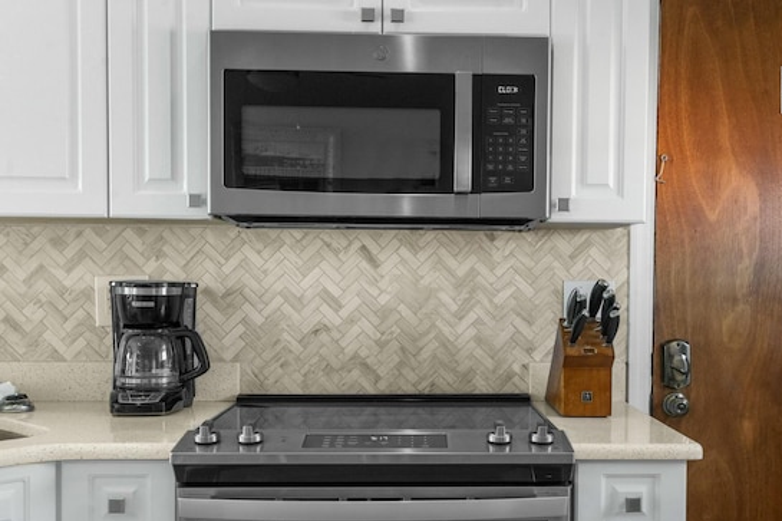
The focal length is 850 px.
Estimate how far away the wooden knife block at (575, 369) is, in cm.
206.2
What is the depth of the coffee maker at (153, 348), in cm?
210.4
